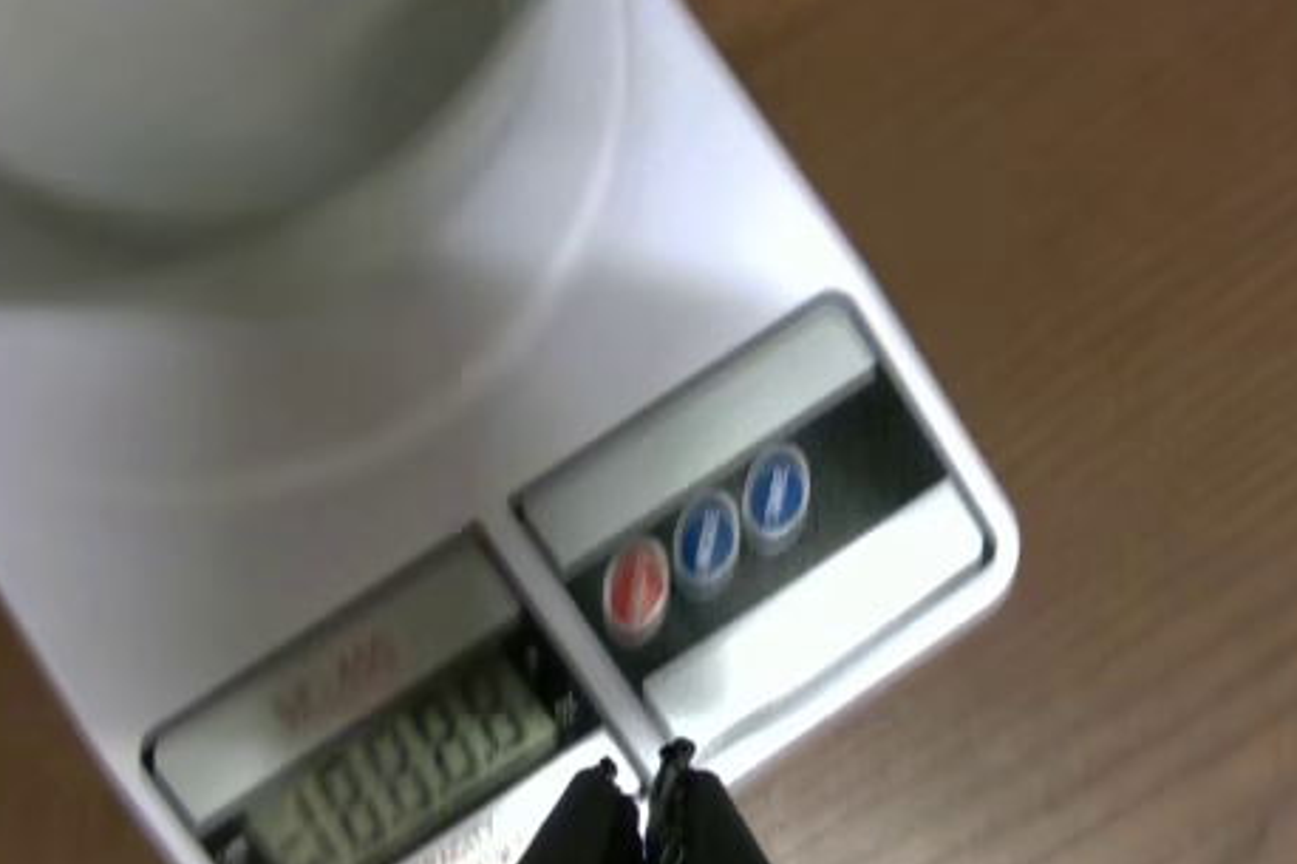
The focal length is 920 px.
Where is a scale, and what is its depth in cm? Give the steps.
Position in the image: (463, 485)
Edges: (35, 652), (781, 151)
Apparent size = √((781 - 35)² + (652 - 151)²) = 899 px
True size ≈ 15.1 cm
Depth = focal length × true size / apparent size = 920 × 15.1 / 899 = 15.5 cm
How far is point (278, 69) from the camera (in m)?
0.144
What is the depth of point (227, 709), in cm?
15.2
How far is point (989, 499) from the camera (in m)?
0.161
